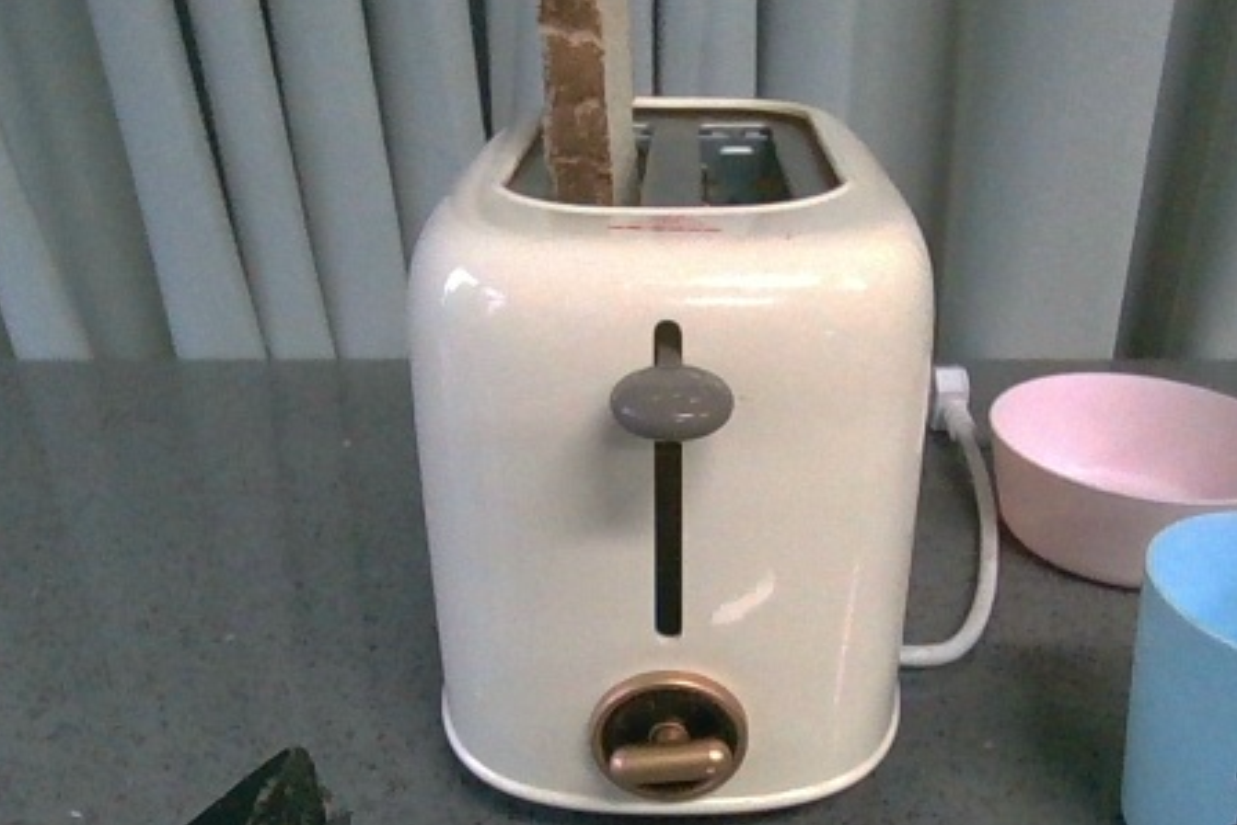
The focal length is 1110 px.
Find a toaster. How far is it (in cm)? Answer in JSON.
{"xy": [672, 384], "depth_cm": 21.3}
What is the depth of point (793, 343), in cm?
23.0
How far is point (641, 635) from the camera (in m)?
0.259
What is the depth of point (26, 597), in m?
0.407
